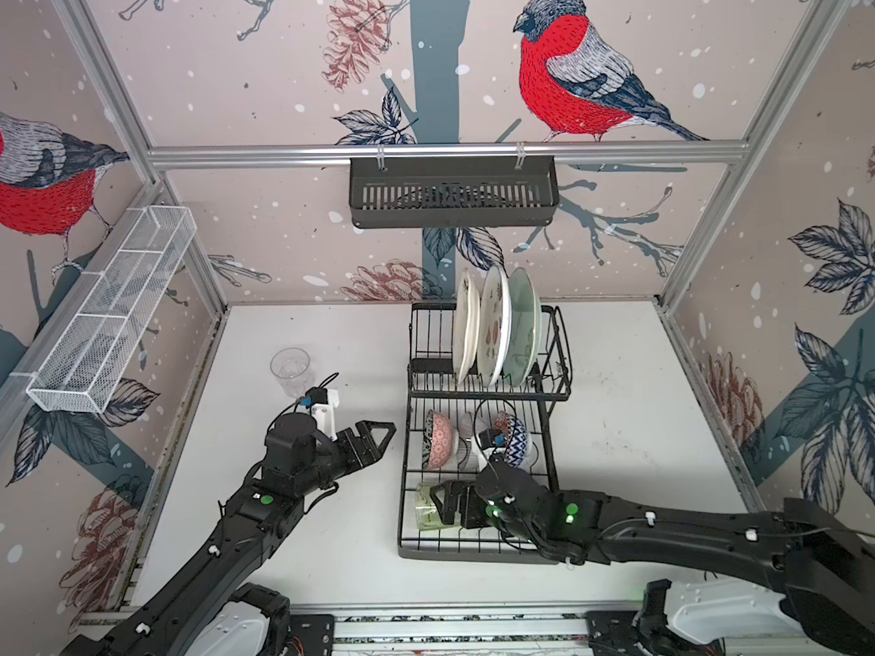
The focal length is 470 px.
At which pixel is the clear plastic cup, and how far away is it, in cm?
(293, 367), 106.7 cm
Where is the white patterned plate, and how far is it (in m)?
(497, 351), 0.691 m
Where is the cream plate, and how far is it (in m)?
(465, 328), 0.694 m
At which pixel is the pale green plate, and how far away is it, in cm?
(524, 347), 71.1 cm
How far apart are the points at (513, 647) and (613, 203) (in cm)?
91.1
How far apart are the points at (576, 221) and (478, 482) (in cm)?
72.8
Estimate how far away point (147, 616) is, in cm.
45.6
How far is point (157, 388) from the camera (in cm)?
99.8
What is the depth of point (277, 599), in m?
0.672
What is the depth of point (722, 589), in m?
0.572
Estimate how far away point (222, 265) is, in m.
1.185
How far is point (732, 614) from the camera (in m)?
0.542
